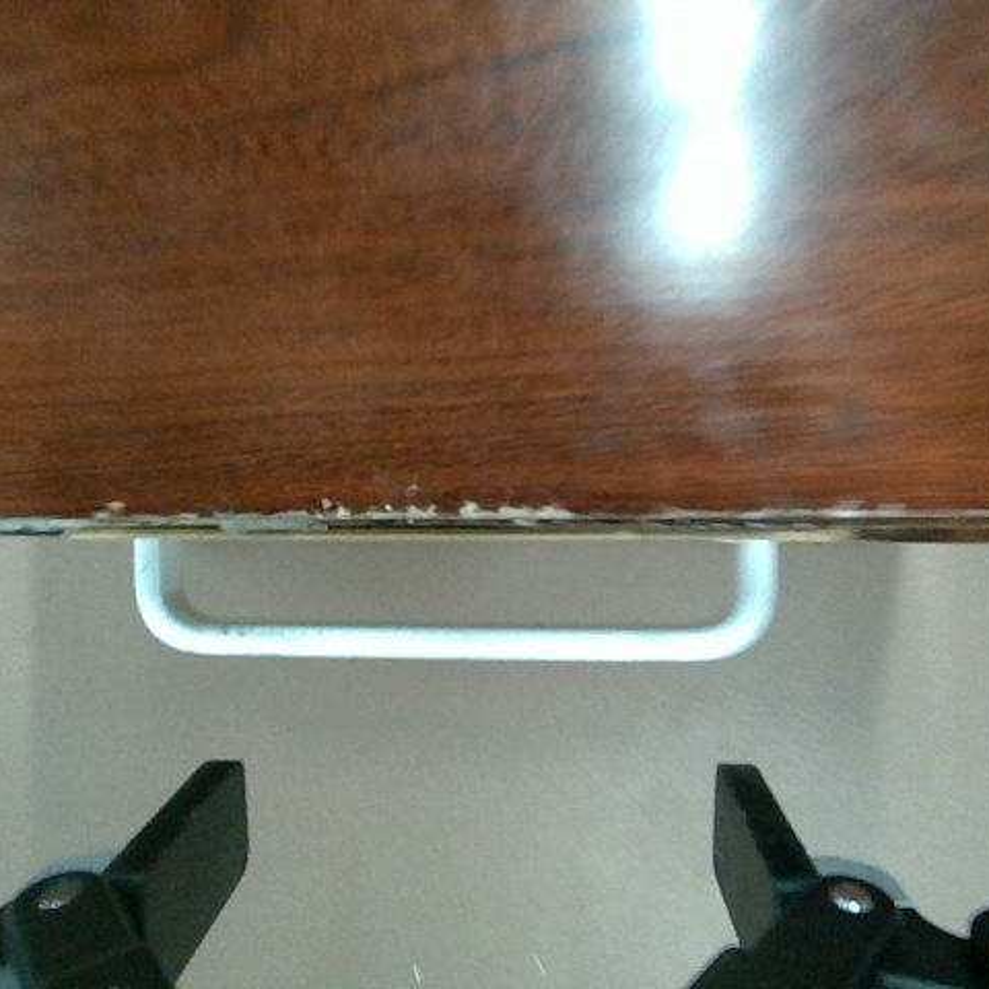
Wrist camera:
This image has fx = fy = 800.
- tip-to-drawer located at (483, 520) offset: 0.1 cm right, 6.0 cm up, 0.4 cm back.
